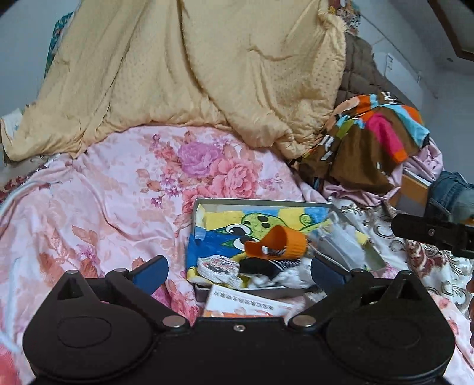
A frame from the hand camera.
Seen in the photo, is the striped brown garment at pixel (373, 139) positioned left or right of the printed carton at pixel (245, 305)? right
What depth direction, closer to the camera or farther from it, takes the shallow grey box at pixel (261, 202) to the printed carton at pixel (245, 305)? closer
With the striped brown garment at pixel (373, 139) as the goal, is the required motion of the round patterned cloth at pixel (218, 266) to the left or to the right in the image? right
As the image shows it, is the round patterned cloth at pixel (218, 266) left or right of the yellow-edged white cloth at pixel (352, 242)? left
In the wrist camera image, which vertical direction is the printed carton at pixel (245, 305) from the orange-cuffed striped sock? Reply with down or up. down
